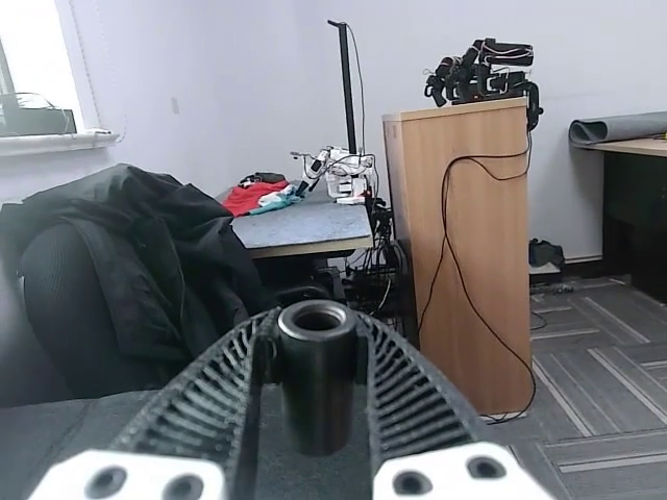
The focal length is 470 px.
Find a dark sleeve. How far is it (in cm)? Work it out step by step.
Pixel: (315, 380)
Edges: (318, 300), (318, 456)
Apparent span = 456 − 300 = 156 px
Physical span ≈ 4.3 cm
Depth = focal length × physical span / apparent span = 470 × 4.3 / 156 = 13.0 cm
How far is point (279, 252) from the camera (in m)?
0.985
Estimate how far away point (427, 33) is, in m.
1.672
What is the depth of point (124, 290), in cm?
68.5
